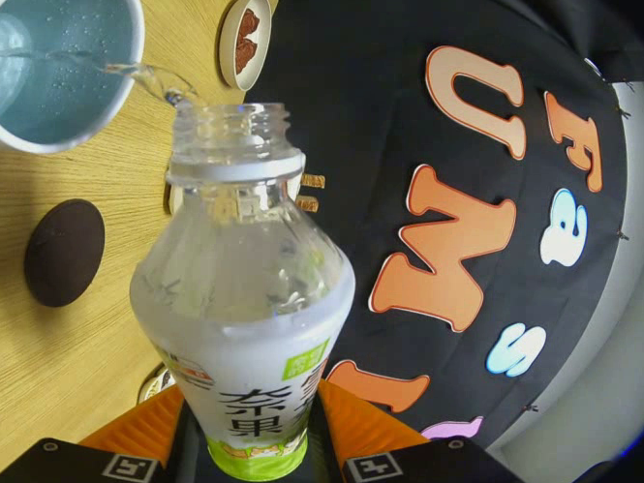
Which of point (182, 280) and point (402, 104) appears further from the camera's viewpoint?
point (402, 104)

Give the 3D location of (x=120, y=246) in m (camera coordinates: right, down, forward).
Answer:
(-0.231, 0.005, 0.314)

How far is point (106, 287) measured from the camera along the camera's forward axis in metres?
0.305

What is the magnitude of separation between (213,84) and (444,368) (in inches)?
33.65

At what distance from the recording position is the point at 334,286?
7.8 cm

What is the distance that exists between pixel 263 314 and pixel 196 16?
429 millimetres

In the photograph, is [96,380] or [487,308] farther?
[487,308]

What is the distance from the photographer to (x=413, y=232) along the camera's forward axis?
0.661 m

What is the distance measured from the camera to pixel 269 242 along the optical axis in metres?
0.073

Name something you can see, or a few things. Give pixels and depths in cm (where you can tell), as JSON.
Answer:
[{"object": "small round dish", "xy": [245, 41]}, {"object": "white ceramic cup", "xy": [15, 62]}, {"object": "clear plastic bottle", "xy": [243, 304]}, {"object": "dark brown round coaster", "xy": [64, 252], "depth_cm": 21.3}]

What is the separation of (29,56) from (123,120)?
185 millimetres

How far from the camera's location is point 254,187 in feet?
0.227

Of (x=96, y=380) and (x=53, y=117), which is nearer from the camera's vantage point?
(x=53, y=117)

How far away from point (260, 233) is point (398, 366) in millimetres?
741

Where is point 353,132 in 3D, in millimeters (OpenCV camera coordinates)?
(76, -265, 640)

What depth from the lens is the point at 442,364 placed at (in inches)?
27.90

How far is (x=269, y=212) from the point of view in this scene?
74 mm

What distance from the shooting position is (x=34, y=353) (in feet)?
0.620
